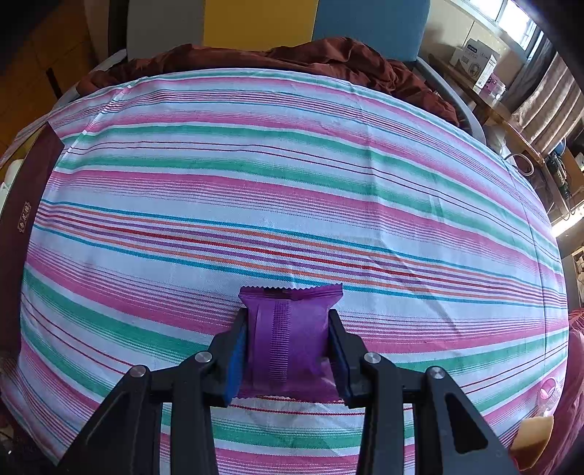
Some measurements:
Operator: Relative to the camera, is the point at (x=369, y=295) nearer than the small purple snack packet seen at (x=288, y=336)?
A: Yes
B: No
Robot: B
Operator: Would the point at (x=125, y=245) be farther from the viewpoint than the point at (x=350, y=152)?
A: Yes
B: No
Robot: B
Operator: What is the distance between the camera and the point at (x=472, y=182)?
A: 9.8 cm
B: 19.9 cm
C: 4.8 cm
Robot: B
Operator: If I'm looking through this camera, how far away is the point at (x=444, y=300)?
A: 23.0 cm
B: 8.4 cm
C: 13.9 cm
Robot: C
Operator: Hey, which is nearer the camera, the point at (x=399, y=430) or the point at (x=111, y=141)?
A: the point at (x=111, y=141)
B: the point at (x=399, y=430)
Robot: B
